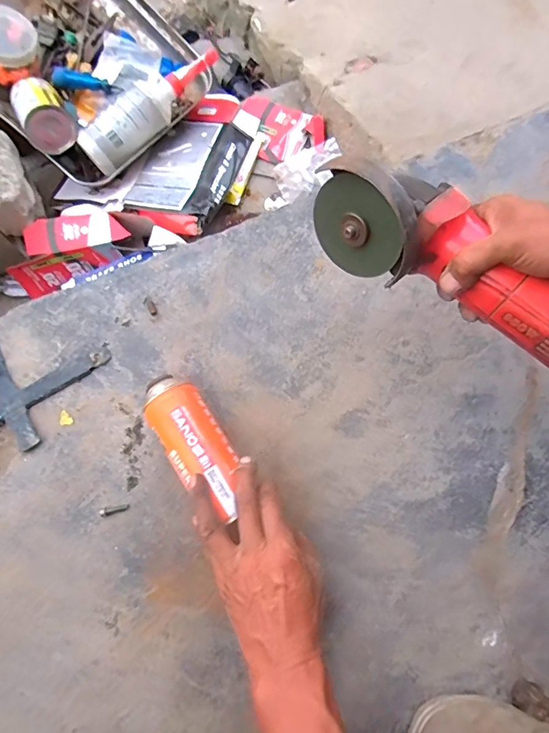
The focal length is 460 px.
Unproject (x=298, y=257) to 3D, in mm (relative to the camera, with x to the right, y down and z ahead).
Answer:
(30, -134, 565)

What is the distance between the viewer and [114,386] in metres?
0.523

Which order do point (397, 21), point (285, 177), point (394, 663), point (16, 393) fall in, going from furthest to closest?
point (397, 21) → point (285, 177) → point (16, 393) → point (394, 663)

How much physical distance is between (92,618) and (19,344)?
12.16 inches

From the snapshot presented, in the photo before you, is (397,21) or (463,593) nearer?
(463,593)

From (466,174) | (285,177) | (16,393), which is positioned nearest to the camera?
(16,393)

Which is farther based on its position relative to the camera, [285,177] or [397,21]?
[397,21]

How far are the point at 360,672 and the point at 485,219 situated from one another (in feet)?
1.421

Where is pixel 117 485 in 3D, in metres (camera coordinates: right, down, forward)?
(-0.168, 0.127, 0.491)

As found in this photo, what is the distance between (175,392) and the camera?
0.461m

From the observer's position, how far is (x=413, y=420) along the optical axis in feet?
1.670

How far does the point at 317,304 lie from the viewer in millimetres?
549

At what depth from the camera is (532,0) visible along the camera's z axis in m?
0.782

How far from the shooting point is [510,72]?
677 millimetres

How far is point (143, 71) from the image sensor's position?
0.711 m

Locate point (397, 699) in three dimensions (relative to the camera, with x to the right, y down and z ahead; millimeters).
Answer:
(116, 314, 434)

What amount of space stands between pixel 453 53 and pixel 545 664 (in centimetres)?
82.0

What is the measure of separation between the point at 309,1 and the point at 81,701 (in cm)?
114.6

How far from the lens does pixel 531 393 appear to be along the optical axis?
51.7 cm

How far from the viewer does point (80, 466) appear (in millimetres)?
497

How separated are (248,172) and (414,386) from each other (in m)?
0.442

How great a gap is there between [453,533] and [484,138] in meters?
0.519

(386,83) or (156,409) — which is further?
(386,83)
